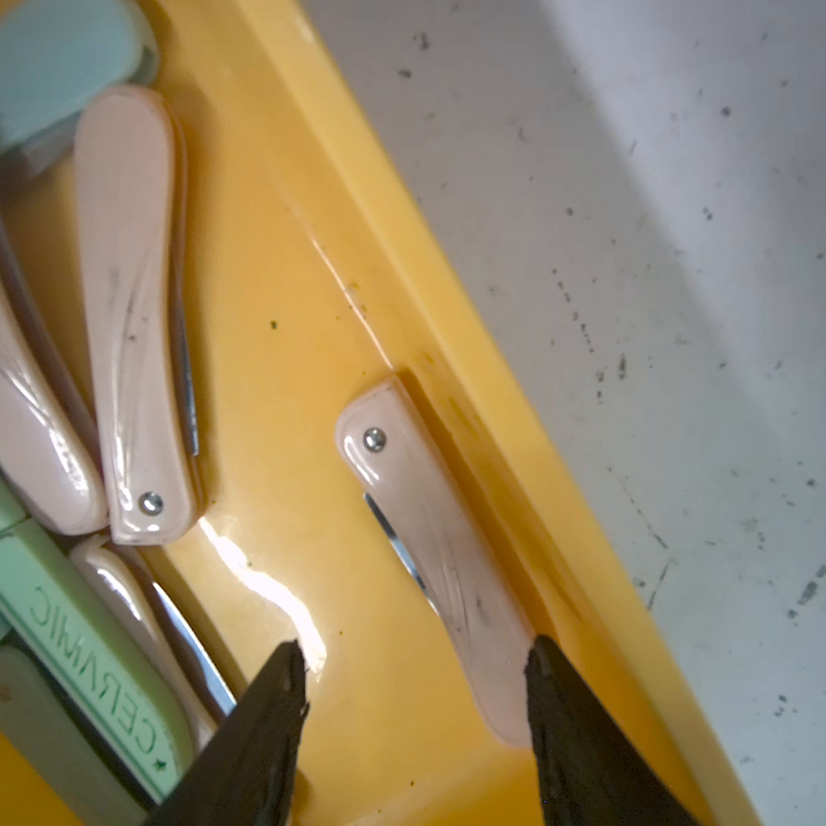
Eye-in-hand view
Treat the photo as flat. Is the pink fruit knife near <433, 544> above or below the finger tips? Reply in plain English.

The pink fruit knife near <433, 544> appears above the finger tips in the photo.

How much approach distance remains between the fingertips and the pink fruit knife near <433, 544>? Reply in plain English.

Approx. 1.1 inches.

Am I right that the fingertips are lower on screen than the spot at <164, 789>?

No.

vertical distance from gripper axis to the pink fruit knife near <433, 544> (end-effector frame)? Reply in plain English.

Around 0.3 inches up, I think.

